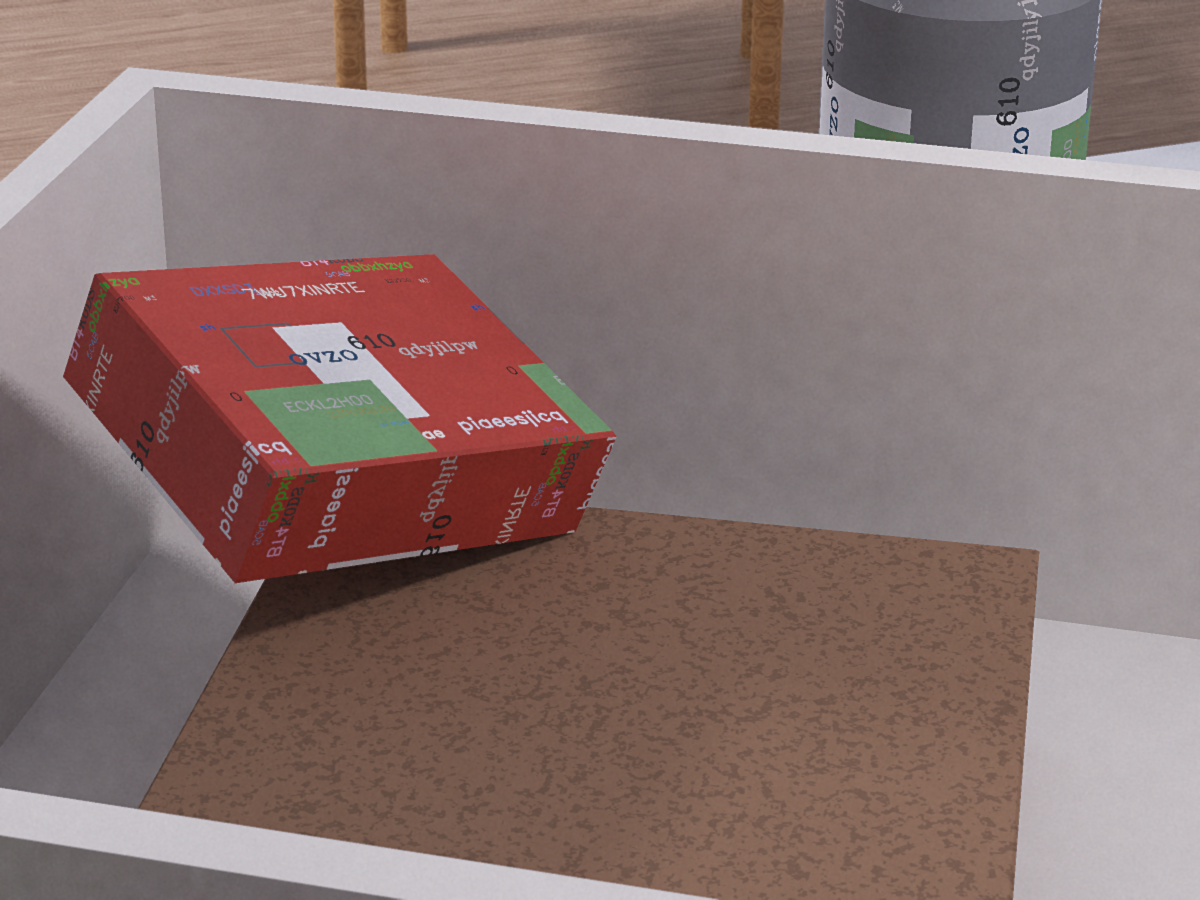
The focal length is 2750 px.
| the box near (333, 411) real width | 103mm |
